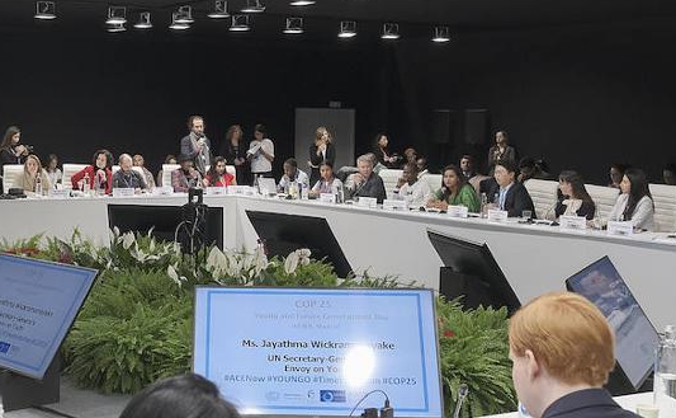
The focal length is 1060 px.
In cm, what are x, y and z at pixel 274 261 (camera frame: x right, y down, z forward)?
(-40, 32, 660)

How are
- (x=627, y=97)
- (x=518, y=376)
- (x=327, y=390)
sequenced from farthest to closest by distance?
(x=627, y=97)
(x=327, y=390)
(x=518, y=376)

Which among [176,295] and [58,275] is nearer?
[58,275]

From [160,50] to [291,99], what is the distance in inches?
107

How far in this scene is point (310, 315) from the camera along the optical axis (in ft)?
9.78

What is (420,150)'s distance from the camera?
62.0 feet

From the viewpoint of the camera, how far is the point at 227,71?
1843 centimetres

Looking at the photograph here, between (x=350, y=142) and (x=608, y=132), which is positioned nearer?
(x=608, y=132)

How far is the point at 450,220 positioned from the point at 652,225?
1569mm

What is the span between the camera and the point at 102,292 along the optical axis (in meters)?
5.72

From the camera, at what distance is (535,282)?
27.0ft

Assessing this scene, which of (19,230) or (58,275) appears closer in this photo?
(58,275)

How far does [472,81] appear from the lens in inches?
689

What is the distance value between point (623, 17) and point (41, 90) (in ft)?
28.5

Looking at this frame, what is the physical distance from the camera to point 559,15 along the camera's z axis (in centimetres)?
1445

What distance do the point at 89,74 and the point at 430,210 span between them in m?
8.96

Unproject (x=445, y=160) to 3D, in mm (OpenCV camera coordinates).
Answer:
(1759, -798, 18131)

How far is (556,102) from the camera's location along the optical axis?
16090 mm

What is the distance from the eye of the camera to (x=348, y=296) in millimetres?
3033

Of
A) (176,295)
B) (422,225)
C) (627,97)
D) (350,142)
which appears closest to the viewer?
(176,295)

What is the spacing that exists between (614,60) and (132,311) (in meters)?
11.0

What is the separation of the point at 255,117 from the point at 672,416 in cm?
1595

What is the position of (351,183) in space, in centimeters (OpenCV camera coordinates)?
(13, -26, 1091)
